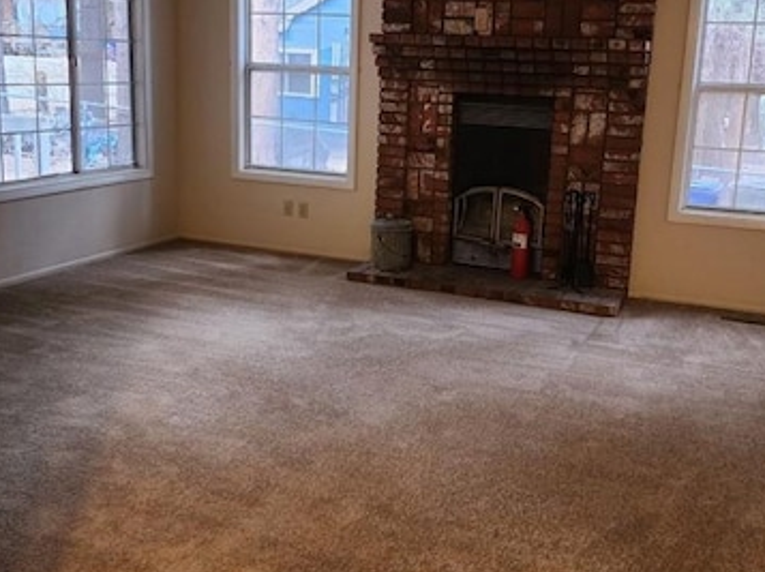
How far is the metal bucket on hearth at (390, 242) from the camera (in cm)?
518.6
